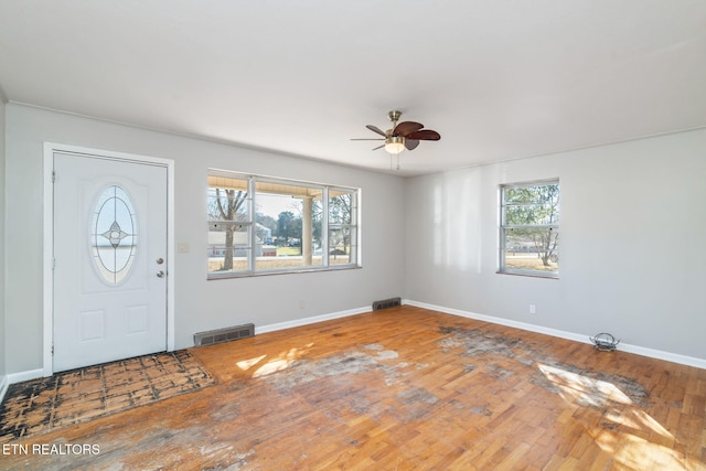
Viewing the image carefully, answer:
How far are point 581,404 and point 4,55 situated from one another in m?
4.92

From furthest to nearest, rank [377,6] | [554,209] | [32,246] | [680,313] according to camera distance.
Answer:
[554,209]
[680,313]
[32,246]
[377,6]

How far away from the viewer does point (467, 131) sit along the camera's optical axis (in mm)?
3645

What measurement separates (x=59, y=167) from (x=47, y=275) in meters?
1.04

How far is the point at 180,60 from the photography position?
2.21 m

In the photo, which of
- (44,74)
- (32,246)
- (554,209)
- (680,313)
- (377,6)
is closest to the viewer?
(377,6)

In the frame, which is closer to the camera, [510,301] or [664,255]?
[664,255]

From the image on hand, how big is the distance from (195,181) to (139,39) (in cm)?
218

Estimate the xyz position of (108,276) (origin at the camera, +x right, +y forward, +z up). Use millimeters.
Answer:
(-2554, 3432, -427)

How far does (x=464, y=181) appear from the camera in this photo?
18.1ft

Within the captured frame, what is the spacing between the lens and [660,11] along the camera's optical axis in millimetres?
1701

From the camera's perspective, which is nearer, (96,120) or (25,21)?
(25,21)

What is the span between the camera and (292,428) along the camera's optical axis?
2320 mm

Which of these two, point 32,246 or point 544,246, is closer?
point 32,246

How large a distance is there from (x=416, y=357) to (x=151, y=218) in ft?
11.0

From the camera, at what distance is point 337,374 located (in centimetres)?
321

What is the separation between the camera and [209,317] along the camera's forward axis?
13.4ft

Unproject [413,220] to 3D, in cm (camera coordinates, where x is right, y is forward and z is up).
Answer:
(117, 636, 30)

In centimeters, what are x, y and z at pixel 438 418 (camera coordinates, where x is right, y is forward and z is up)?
(64, 245, -137)

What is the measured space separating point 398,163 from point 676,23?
3.49 meters

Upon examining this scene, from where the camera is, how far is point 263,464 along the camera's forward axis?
1.95 metres

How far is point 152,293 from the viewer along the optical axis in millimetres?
3689

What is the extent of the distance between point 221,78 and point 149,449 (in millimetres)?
2584
